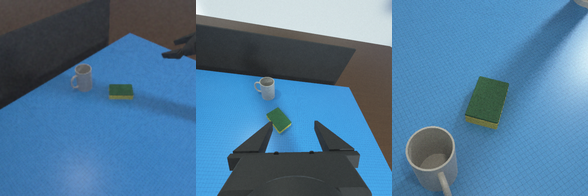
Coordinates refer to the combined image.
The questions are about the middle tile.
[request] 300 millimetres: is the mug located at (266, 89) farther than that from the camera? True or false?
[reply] True.
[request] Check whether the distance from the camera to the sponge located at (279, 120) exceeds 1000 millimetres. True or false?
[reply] False.
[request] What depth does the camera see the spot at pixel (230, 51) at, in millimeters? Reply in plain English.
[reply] The range from the camera to the spot at pixel (230, 51) is 722 millimetres.
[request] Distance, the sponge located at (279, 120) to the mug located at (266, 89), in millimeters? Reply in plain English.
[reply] Taking depth into account, the sponge located at (279, 120) and the mug located at (266, 89) are 160 millimetres apart.
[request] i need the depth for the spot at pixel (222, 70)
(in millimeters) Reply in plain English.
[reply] From the lens, the spot at pixel (222, 70) is about 852 millimetres away.
